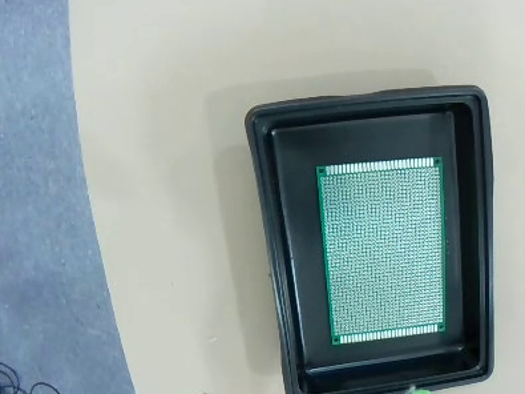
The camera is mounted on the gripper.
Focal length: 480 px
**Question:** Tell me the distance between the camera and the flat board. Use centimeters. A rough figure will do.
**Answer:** around 30 centimetres

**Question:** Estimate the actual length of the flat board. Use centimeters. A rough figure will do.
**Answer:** around 12 centimetres

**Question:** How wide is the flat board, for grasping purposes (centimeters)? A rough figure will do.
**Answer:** around 8 centimetres

